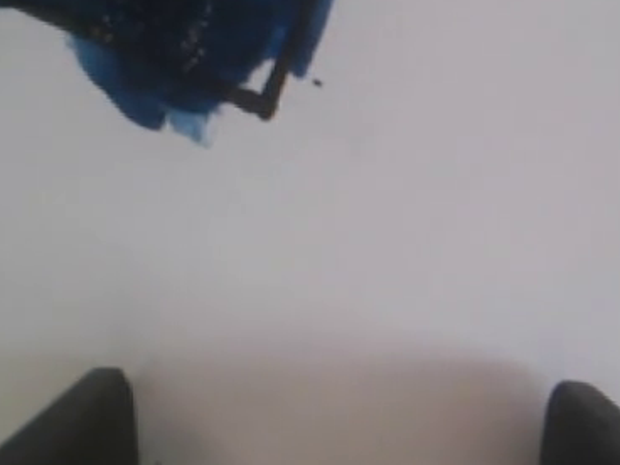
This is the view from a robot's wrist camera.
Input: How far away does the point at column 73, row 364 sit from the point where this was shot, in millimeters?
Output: The depth is 129 mm.
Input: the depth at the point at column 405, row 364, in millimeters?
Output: Roughly 129 mm from the viewpoint.
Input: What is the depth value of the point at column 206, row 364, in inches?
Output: Close to 5.1 in.
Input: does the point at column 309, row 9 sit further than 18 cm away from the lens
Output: nope
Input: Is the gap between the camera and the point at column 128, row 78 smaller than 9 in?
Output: yep
